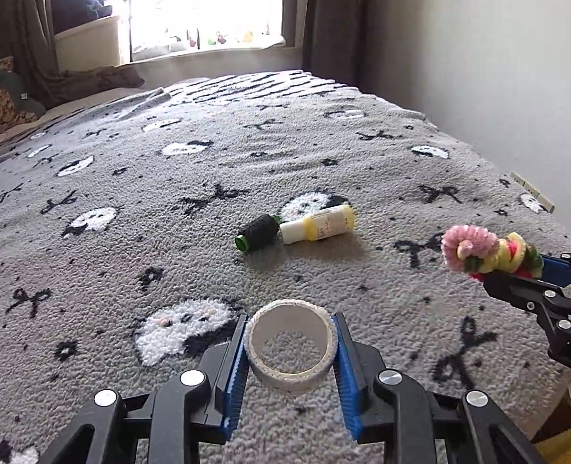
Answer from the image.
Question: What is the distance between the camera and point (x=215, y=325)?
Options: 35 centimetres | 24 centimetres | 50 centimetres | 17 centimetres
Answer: 24 centimetres

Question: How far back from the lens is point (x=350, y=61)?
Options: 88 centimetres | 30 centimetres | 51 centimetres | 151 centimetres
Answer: 151 centimetres

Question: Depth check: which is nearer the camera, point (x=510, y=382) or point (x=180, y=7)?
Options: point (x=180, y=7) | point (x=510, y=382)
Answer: point (x=510, y=382)

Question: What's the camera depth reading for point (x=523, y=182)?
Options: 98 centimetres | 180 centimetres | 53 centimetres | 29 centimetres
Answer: 98 centimetres

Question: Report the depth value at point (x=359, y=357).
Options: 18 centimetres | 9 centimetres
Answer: 9 centimetres

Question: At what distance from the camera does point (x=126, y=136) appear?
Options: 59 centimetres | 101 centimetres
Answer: 59 centimetres

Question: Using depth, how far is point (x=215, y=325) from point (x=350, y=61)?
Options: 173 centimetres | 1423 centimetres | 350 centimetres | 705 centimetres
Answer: 173 centimetres

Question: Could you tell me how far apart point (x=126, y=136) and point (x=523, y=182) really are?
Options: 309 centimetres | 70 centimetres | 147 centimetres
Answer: 147 centimetres

